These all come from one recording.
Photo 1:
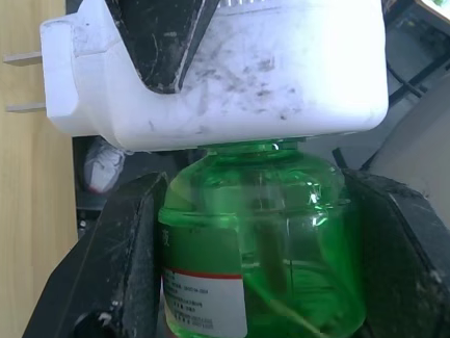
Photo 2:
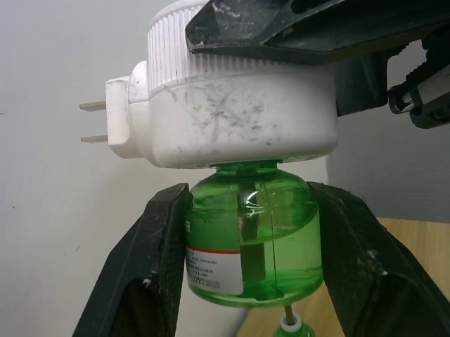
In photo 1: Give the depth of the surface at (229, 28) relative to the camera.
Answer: Roughly 7.0 cm.
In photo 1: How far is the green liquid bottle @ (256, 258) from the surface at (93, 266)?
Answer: Roughly 2.7 cm.
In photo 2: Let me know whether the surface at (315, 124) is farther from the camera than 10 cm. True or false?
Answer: False.
